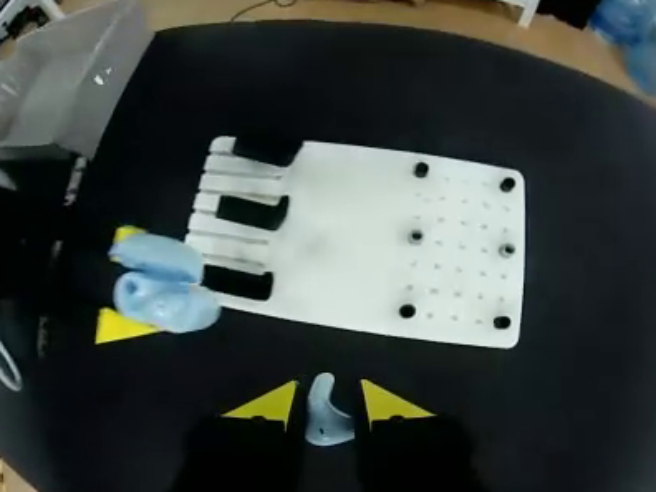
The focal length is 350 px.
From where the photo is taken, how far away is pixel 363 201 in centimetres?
29.2

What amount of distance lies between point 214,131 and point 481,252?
0.281 m

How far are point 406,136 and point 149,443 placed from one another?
382mm

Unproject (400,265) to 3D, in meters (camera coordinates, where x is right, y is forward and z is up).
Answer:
(0.057, 0.276, -0.016)

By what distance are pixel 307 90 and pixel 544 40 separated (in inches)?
61.84

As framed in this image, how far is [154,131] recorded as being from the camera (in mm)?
348

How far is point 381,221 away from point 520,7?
5.885ft

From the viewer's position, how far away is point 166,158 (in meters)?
0.336

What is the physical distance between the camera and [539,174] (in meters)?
0.287

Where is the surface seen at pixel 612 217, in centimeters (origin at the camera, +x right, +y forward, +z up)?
(28.5, 26.8, 3.2)

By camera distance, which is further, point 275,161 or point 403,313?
point 275,161

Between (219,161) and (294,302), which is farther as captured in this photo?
(219,161)

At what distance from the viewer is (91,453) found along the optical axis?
0.266 meters

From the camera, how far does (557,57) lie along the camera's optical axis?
1176mm

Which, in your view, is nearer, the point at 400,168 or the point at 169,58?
the point at 400,168

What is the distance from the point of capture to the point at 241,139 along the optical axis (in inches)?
11.46

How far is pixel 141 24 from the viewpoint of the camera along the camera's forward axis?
357mm

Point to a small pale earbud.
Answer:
[328, 411]
